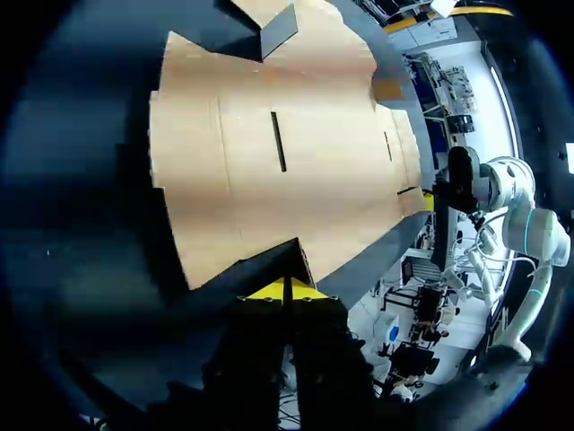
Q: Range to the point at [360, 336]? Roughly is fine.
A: It's about 172 centimetres away.
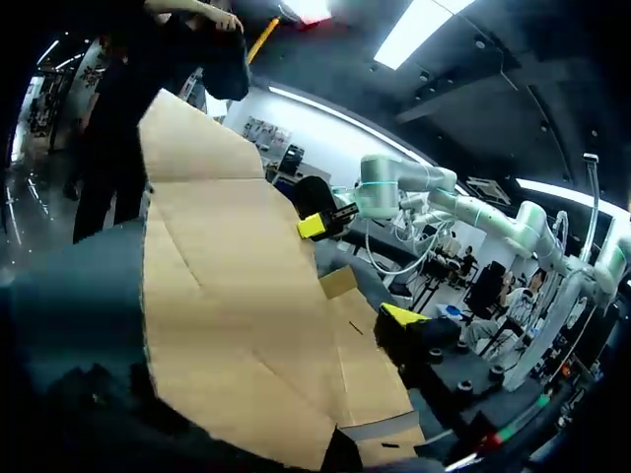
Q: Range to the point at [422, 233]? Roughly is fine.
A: It's about 208 centimetres away.
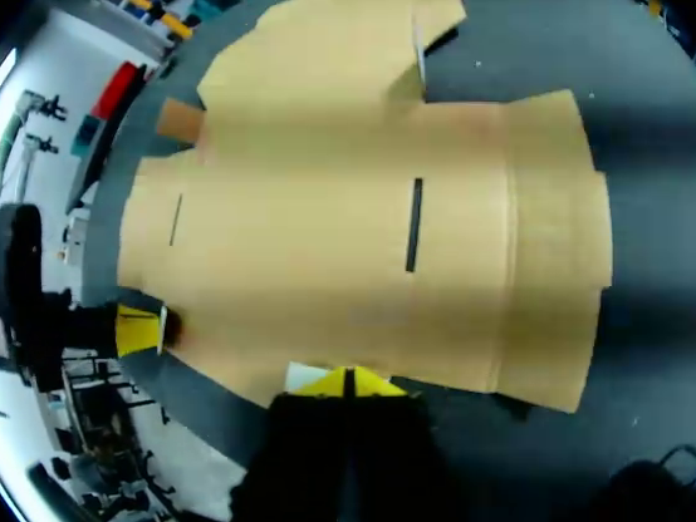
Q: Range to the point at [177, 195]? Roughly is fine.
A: It's about 19 centimetres away.
